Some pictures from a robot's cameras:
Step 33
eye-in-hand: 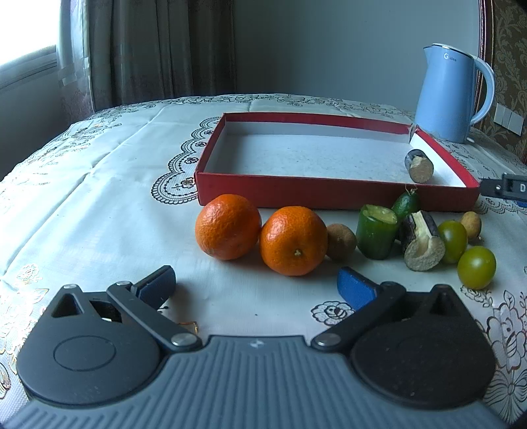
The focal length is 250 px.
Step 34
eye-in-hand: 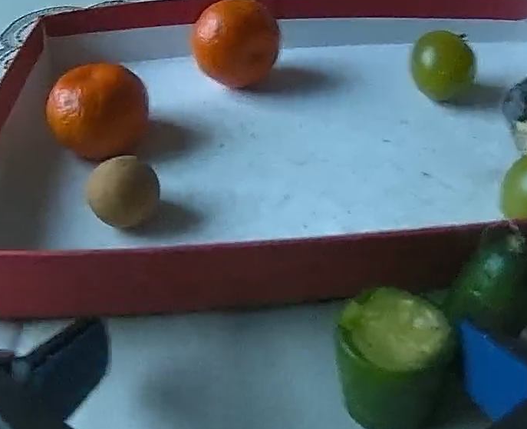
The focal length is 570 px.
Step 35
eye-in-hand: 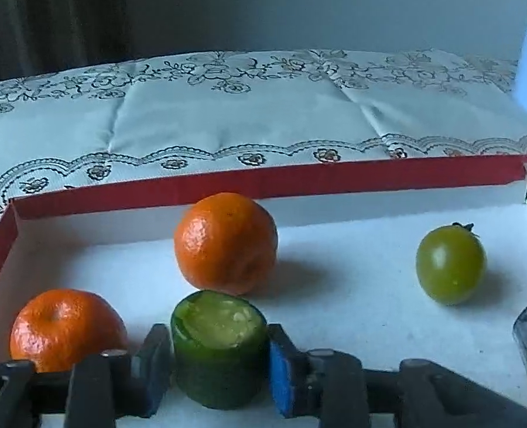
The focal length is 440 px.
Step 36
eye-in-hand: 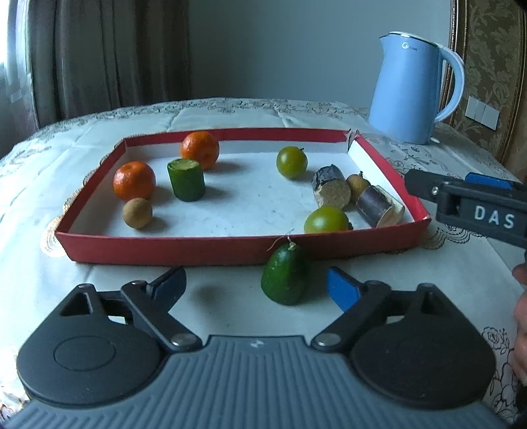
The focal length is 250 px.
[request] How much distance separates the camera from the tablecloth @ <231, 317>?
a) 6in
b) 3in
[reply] a
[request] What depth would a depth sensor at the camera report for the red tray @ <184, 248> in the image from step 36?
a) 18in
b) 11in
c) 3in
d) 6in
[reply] d
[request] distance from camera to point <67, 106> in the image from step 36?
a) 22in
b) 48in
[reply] a
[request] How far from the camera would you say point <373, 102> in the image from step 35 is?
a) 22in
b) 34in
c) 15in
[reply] c
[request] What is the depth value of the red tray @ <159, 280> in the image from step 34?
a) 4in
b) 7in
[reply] b
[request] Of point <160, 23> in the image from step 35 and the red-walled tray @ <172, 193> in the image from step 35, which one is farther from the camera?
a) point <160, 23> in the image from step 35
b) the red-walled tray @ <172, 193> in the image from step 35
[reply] a
